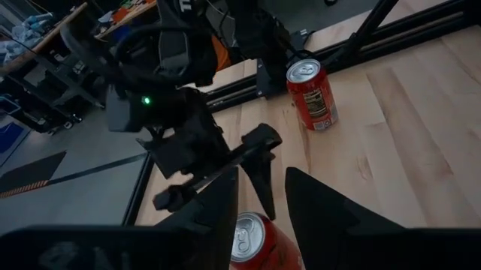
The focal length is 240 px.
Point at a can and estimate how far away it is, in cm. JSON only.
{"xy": [308, 82], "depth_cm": 36.8}
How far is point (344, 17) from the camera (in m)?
2.136
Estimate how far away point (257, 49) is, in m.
0.484
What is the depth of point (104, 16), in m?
3.272
